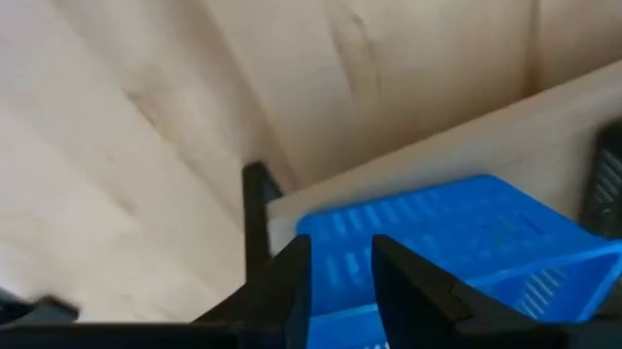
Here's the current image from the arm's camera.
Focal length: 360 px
On which side, left or right, of the fingers is the blue basket at (447, 239)?
right

